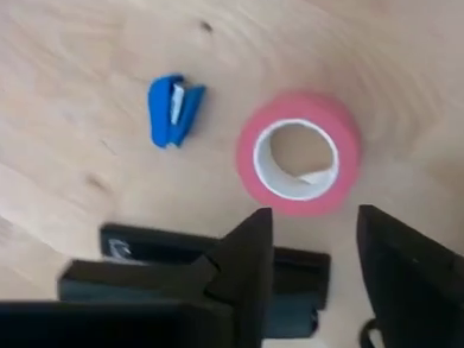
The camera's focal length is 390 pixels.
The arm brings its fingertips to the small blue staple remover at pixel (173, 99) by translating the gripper 7 cm to the left, 1 cm up and 11 cm forward.
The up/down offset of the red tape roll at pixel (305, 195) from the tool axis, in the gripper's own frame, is 3 cm down.
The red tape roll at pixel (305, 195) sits 20 cm from the camera.
